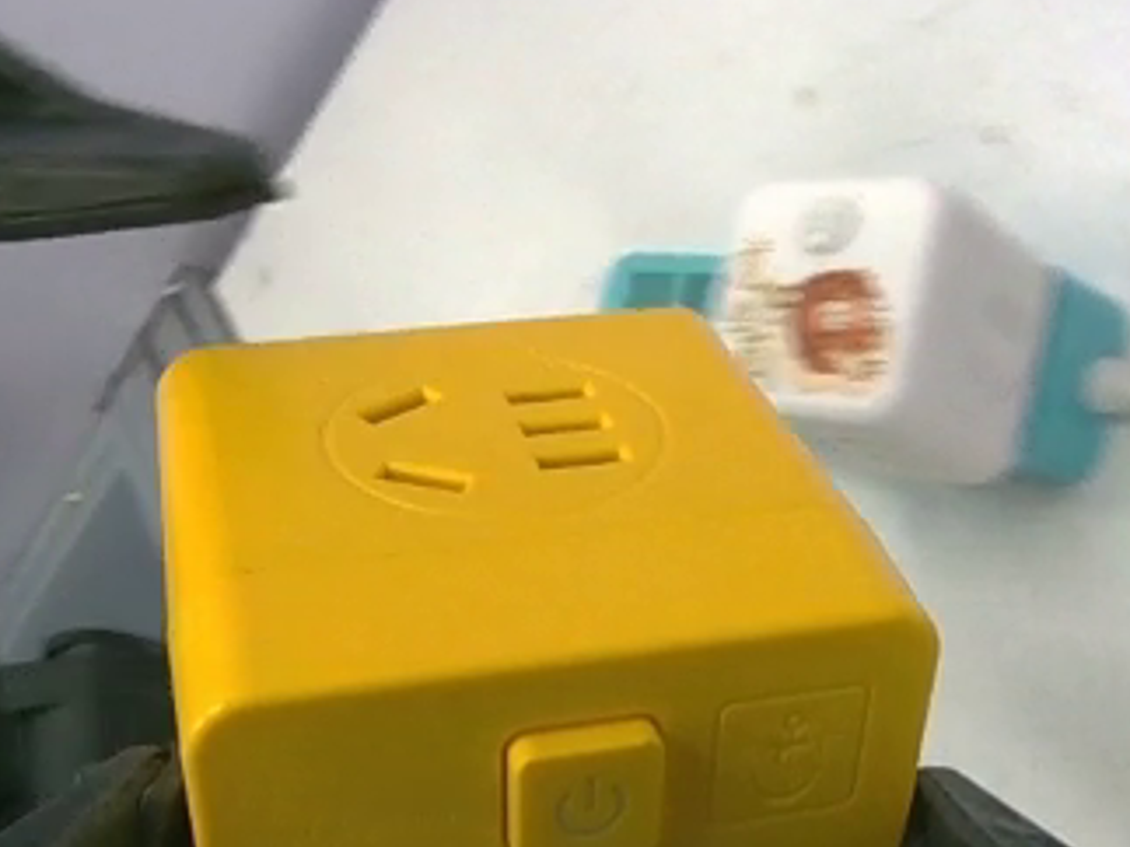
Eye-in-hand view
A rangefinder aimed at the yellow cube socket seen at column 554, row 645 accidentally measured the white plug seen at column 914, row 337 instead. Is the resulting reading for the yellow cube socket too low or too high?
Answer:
too high
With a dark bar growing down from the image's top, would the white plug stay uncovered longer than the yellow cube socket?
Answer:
no
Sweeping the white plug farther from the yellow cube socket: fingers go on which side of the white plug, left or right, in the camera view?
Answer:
left
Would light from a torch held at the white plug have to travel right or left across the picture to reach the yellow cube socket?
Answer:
left
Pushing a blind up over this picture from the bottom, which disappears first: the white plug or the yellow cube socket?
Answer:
the yellow cube socket
